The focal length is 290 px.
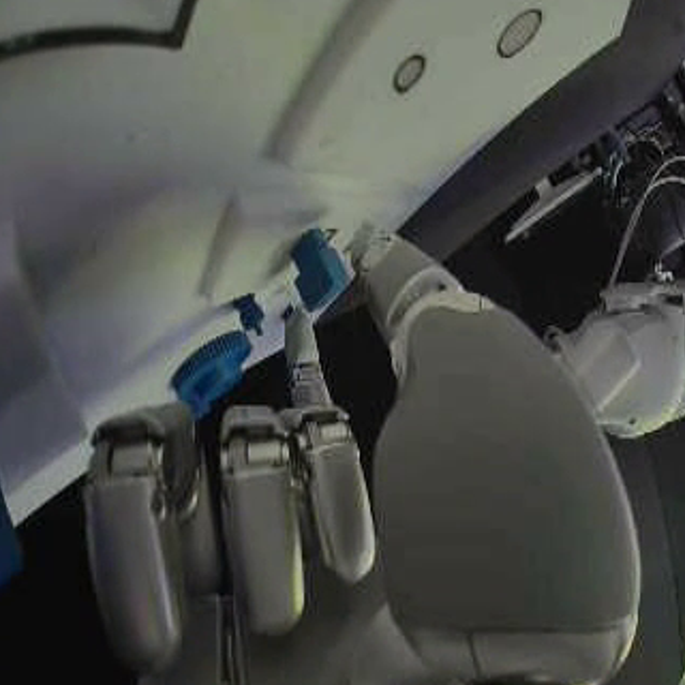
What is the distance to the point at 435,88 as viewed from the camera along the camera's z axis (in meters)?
0.091

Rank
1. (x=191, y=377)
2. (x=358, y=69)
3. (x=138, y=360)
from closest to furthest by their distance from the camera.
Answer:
(x=358, y=69)
(x=138, y=360)
(x=191, y=377)

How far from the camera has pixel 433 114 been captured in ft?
0.348

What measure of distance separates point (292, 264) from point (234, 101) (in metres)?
0.092

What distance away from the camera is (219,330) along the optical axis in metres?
0.177

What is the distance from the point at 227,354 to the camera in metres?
0.186

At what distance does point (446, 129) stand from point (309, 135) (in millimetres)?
81

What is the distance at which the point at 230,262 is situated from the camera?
4.39 inches

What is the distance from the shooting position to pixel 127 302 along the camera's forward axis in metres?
0.090

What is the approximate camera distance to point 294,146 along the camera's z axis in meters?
0.083

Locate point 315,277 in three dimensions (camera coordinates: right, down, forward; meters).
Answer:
(-0.012, -0.023, 0.127)

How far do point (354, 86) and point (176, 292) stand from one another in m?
0.091

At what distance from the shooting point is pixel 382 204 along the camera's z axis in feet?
0.533

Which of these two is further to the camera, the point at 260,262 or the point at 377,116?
the point at 260,262

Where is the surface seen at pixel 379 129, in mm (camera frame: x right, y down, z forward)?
(12, -64, 98)

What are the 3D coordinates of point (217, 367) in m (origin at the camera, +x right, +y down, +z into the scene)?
(-0.087, 0.012, 0.191)

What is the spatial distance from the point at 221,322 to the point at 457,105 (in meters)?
0.156

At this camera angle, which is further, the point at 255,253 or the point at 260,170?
the point at 255,253

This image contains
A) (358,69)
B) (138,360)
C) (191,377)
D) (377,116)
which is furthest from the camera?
(191,377)

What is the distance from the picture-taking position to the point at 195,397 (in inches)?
7.81

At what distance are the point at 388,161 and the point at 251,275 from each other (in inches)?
2.97

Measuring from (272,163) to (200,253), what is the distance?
0.039 metres

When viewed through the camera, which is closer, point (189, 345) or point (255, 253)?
point (255, 253)
